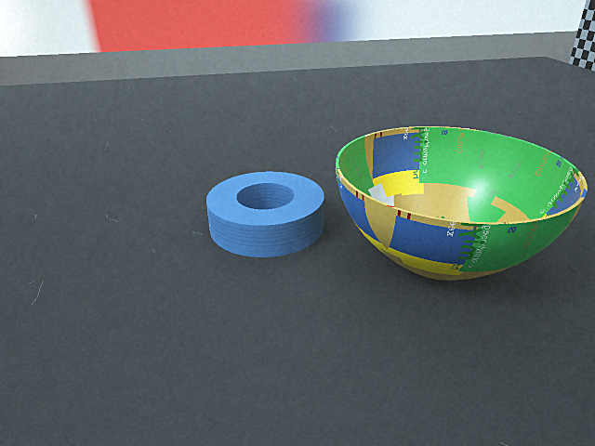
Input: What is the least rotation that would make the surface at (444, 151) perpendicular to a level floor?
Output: 19 degrees
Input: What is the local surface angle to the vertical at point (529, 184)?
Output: 23 degrees
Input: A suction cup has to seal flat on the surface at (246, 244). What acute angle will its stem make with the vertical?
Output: 90 degrees
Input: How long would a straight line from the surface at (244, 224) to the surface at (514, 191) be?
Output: 14 cm
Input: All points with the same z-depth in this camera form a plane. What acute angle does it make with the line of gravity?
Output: 30 degrees
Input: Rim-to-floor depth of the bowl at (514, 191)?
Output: 5 cm
